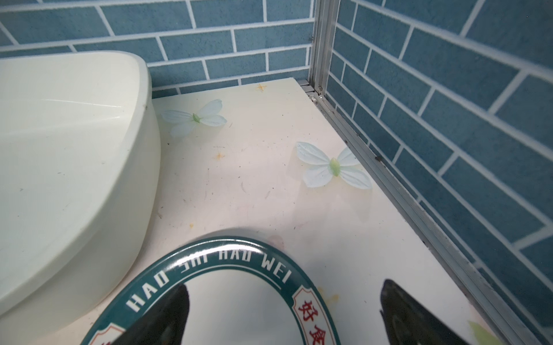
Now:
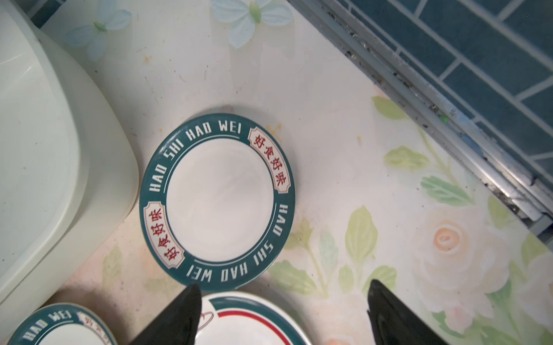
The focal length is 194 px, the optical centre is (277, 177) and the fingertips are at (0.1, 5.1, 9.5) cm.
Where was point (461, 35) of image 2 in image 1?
out of view
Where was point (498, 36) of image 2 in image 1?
out of view
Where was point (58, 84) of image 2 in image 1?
[131, 141]
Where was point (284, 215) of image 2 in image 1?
out of view
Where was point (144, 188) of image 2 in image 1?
[121, 297]
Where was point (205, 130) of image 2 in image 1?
[243, 257]
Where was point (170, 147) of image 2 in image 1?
[190, 255]
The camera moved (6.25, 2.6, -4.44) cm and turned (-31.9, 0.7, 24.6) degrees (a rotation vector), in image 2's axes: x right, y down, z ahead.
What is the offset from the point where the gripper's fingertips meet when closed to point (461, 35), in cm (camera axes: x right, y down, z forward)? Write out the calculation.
Match in image 1: out of view, so can't triangulate
Estimated depth ≈ 18.8 cm
Right of the camera ≈ 17.8 cm
Down from the camera ≈ -12.9 cm
Offset = (right, down, depth) - fingertips = (17.8, -12.9, 18.8) - (0.1, 5.1, 9.5) = (17.7, -18.0, 9.3) cm
Between the fingers? no
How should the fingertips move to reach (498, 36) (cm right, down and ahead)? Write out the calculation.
Match in image 1: out of view, so can't triangulate
Estimated depth ≈ 16.6 cm
Right of the camera ≈ 18.9 cm
Down from the camera ≈ -11.3 cm
Offset = (right, down, depth) - fingertips = (18.9, -11.3, 16.6) - (0.1, 5.1, 9.5) = (18.8, -16.4, 7.1) cm
Between the fingers? no
